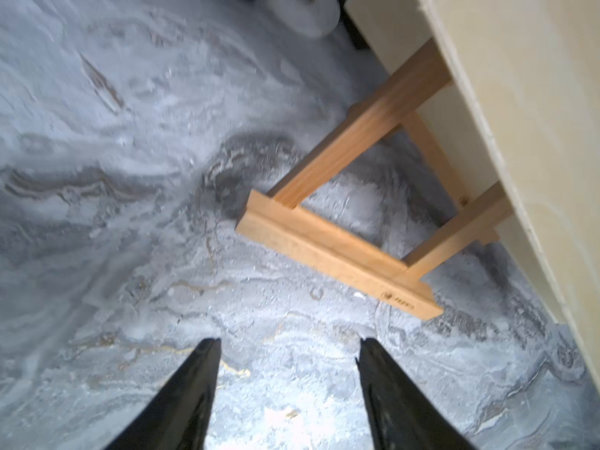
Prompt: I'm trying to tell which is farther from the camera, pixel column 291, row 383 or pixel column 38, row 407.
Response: pixel column 291, row 383

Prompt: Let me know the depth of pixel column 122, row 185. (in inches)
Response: approx. 7.3 in

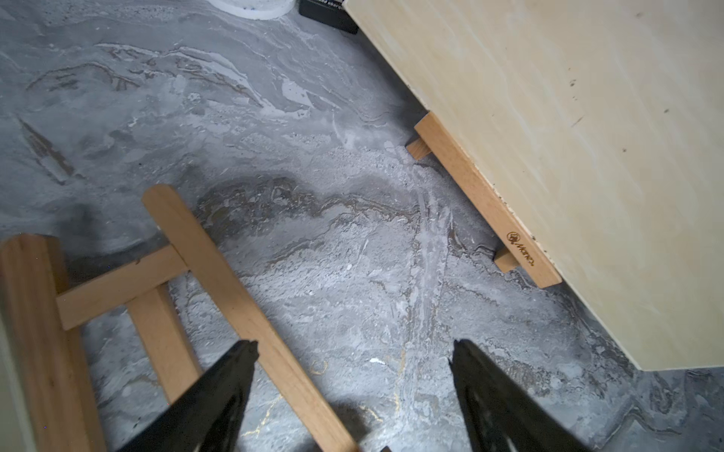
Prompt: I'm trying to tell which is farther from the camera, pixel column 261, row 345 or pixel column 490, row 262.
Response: pixel column 490, row 262

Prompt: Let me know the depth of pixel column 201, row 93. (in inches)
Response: approx. 8.7 in

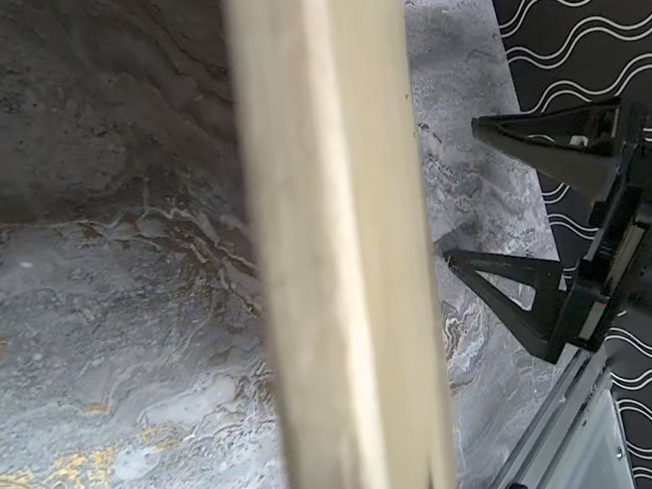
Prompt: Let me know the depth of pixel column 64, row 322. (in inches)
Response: approx. 8.1 in

